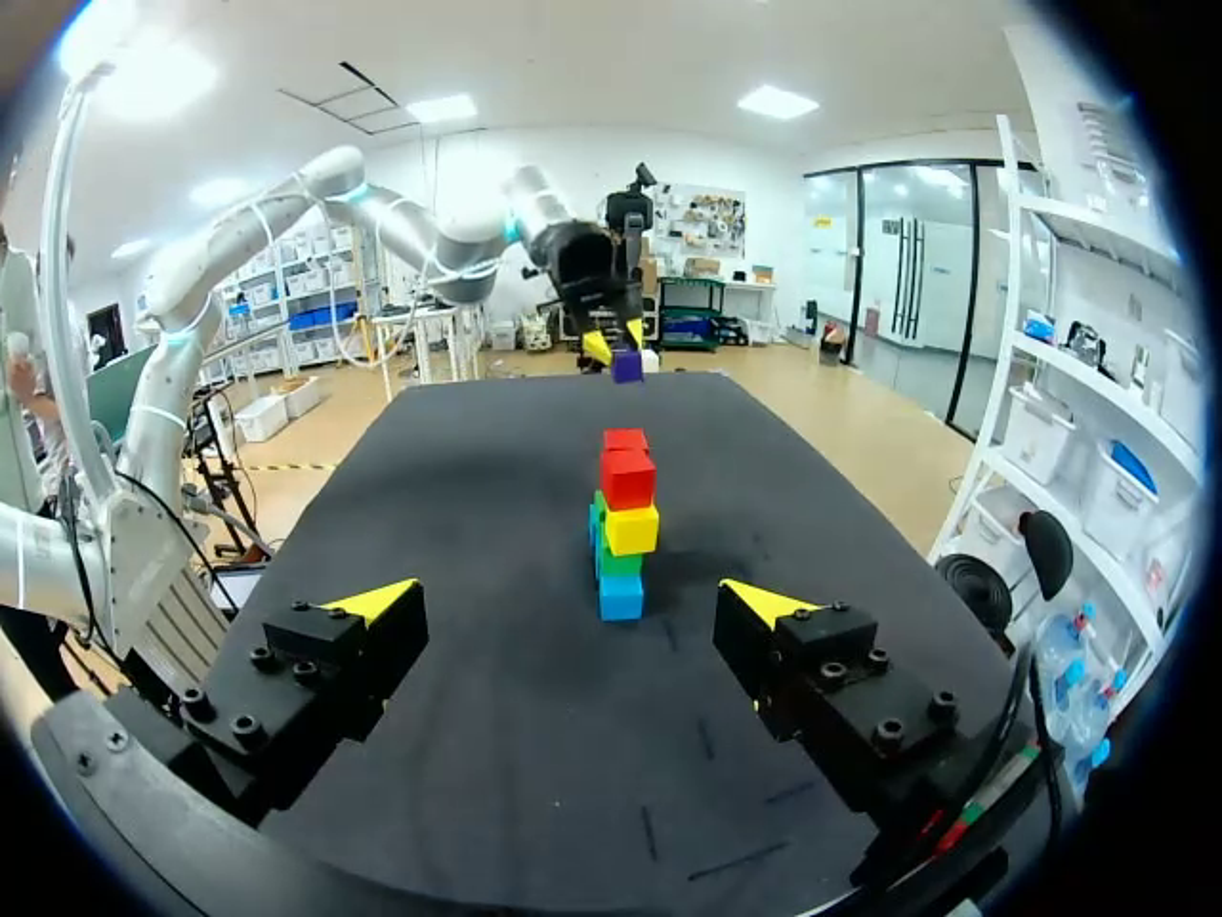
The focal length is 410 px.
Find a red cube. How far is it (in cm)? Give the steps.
Position in the image: (631, 476)
Edge pixels: (629, 449), (629, 509)
Size in pixels = 509 − 449 = 60 px
Actual size ≈ 3.9 cm
Depth = focal length × actual size / size in pixels = 410 × 3.9 / 60 = 26.6 cm
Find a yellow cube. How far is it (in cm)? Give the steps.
Position in the image: (631, 530)
Edge pixels: (606, 534), (657, 528)
Size in pixels = √((657 − 606)² + (534 − 528)²) = 51 px
Actual size ≈ 3.4 cm
Depth = focal length × actual size / size in pixels = 410 × 3.4 / 51 = 27.3 cm
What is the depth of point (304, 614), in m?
0.065
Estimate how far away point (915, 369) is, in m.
2.897
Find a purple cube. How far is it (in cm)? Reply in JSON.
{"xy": [625, 367], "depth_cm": 42.6}
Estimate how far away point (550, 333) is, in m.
4.041
